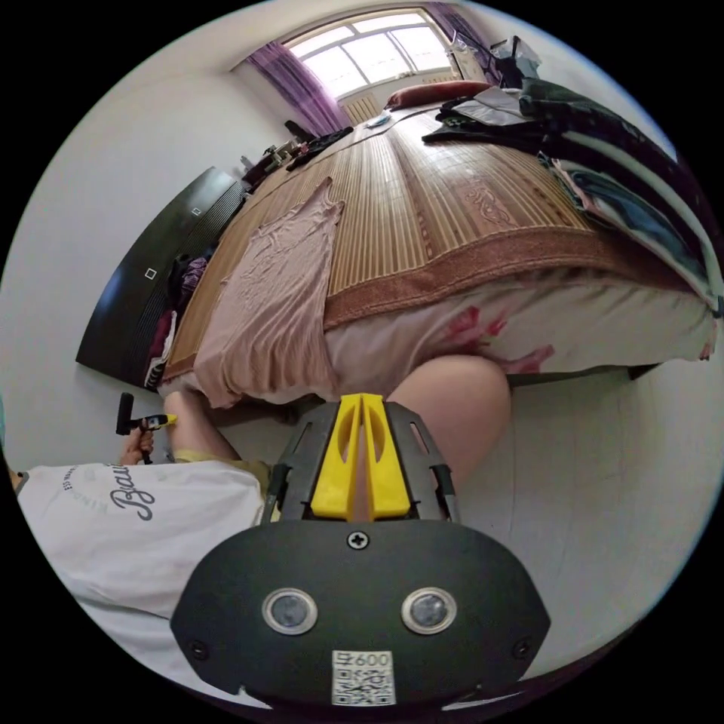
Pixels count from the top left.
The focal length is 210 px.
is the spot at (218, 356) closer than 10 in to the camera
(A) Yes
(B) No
B
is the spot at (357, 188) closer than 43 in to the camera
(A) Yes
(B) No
A
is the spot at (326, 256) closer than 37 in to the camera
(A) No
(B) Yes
B
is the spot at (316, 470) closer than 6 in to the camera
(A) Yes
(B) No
A
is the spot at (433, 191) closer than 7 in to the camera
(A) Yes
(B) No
B
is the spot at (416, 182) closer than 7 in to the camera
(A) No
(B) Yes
A
